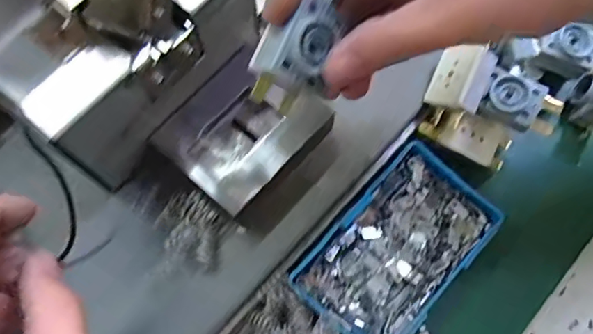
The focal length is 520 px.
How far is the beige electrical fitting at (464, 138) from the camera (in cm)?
32.2
